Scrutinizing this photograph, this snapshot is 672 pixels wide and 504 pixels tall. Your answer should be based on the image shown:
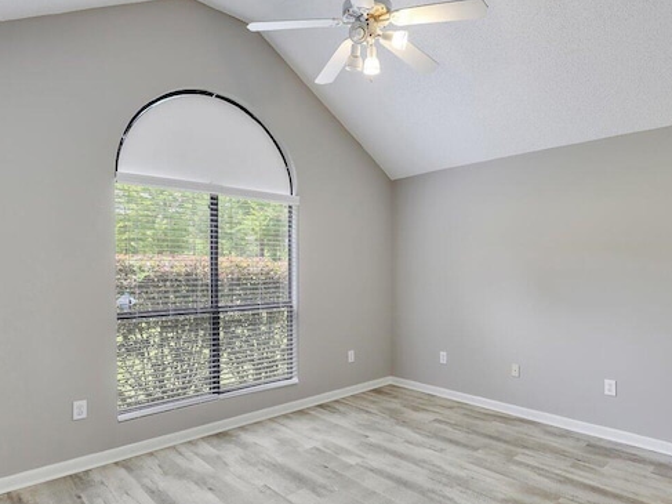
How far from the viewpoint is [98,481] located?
2760 mm

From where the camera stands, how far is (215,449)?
324 cm

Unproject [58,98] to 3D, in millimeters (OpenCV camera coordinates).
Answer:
(-1755, -967, 2932)

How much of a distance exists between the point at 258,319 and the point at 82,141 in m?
1.92

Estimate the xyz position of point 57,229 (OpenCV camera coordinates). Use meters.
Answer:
(-1.77, -0.14, 2.91)

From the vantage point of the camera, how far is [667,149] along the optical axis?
3120mm

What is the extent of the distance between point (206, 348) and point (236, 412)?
60cm

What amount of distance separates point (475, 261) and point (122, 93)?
3.27 metres

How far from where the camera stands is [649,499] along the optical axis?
2.44m

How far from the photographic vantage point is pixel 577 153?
11.8 ft

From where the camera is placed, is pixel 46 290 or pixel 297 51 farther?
pixel 297 51

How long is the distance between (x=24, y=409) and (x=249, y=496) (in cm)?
147

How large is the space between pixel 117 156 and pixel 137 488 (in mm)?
2171

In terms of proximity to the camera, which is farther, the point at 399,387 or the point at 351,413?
the point at 399,387

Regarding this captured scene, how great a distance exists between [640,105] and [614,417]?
229 cm

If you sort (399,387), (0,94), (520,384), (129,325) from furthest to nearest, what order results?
(399,387) > (520,384) > (129,325) > (0,94)

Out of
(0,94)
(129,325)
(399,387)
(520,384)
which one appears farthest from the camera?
(399,387)

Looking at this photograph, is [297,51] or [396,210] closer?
[297,51]

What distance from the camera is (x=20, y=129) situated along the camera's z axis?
9.16ft

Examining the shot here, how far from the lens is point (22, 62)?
2.80 metres

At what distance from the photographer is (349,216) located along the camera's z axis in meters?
4.64

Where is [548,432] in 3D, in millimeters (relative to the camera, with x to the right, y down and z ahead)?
(1701, 1447, 3468)

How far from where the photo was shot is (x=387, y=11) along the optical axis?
6.95ft
